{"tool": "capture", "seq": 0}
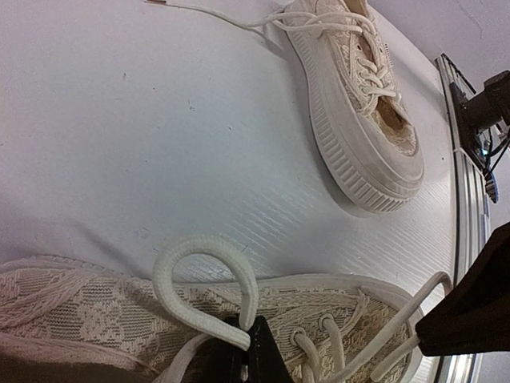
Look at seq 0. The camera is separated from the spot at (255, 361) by 6.4 centimeters.
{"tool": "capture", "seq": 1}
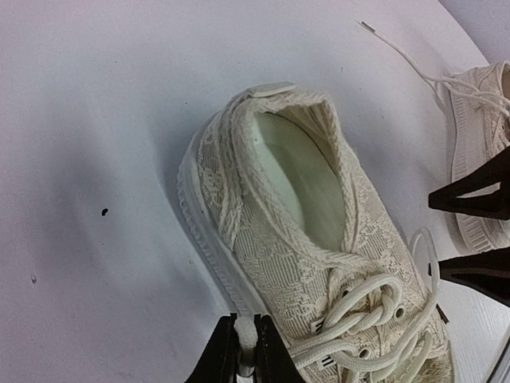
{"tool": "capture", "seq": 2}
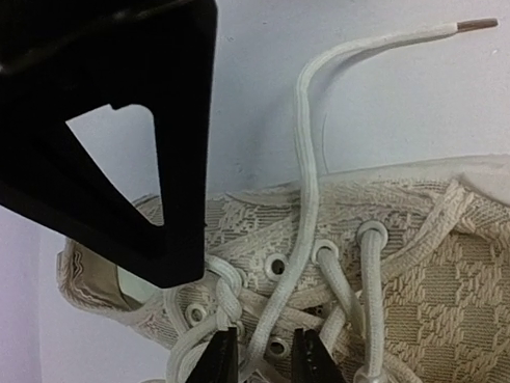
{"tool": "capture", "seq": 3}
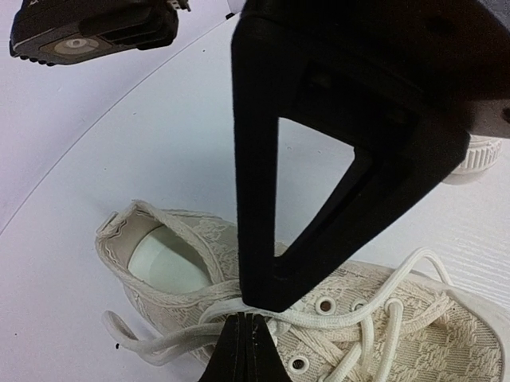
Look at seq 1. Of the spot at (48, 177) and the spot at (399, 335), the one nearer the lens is the spot at (399, 335).
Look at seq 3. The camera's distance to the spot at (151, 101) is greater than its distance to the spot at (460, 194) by 24.7 centimeters.
